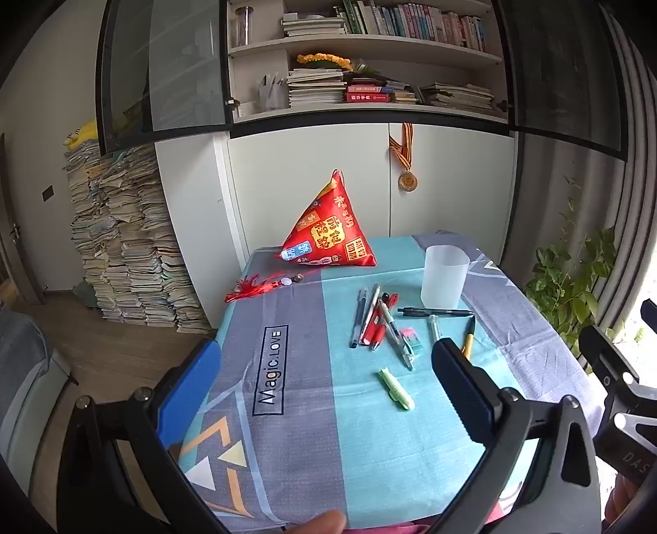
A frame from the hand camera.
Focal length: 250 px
Estimate depth: the spot at pixel [381, 126]. [cm] Number only.

68.4

Identify the one closer to the camera: the spot at pixel [437, 316] or the spot at pixel [166, 357].

spot at pixel [437, 316]

Tell which is farther away: the spot at pixel [196, 381] or the spot at pixel [405, 333].

spot at pixel [405, 333]

Tell me if the spot at pixel [485, 340] is farther away than the spot at pixel [427, 403]. Reply YES or NO.

YES

Estimate how far the spot at pixel [196, 381] lies from the spot at pixel [485, 340] in the physical scene. [cm] Number only.

38.9

how far apart the spot at pixel [166, 357] and the spot at pixel [405, 333]
[cm] Number only.

116.1

